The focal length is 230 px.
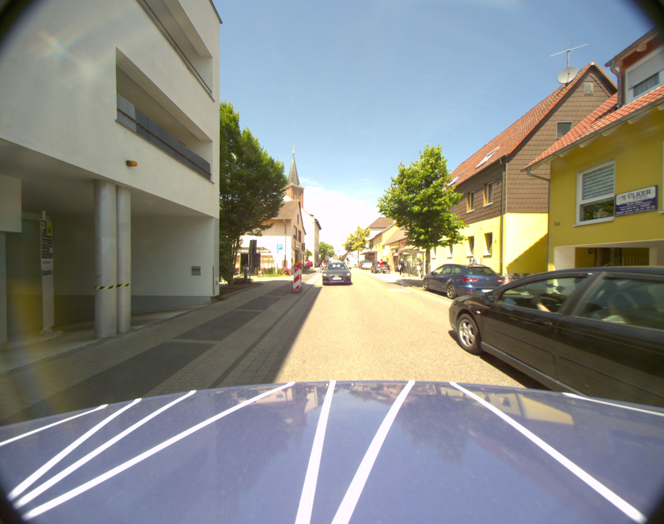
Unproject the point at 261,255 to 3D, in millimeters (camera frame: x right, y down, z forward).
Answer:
(-7012, -864, 22748)

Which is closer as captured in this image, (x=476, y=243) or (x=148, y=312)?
(x=148, y=312)

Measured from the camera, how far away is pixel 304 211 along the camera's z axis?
47.9 m

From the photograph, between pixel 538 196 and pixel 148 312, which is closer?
pixel 148 312

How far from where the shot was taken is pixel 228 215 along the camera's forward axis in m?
10.3

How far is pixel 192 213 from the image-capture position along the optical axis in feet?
22.0

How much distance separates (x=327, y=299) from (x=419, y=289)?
7003 millimetres

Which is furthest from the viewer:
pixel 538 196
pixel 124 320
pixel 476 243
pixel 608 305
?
pixel 476 243

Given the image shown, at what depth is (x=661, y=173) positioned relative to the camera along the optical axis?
635 cm

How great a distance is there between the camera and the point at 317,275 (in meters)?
23.9

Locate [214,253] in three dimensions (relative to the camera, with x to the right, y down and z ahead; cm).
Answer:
(-410, -37, 804)

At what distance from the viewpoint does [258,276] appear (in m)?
21.7

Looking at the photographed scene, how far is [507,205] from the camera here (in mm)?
12099

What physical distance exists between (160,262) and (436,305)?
10.3 m

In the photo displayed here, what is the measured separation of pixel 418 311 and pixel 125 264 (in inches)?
314

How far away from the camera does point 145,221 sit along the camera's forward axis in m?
7.92

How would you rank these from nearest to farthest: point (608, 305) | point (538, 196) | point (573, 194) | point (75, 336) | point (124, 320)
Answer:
point (608, 305) < point (124, 320) < point (75, 336) < point (573, 194) < point (538, 196)

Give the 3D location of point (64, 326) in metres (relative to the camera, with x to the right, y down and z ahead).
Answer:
(-9.25, 2.12, 8.03)

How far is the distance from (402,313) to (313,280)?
1261cm

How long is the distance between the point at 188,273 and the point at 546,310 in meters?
9.05

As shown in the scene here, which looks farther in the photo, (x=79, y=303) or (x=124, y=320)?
(x=79, y=303)

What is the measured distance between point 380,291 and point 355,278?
8658mm

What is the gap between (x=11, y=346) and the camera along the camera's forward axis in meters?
4.80
